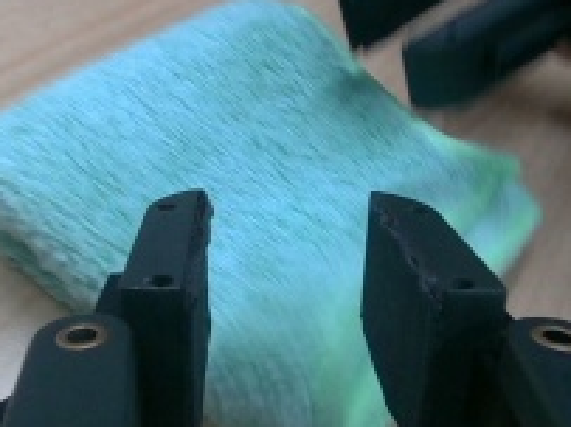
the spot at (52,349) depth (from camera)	64 millimeters.
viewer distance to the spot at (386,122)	202 millimeters.
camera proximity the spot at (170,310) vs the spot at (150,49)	The spot at (170,310).
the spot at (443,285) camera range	77 millimeters.
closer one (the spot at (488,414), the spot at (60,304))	The spot at (488,414).
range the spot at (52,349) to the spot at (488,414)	53 millimeters.
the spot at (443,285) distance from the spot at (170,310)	34 millimeters.
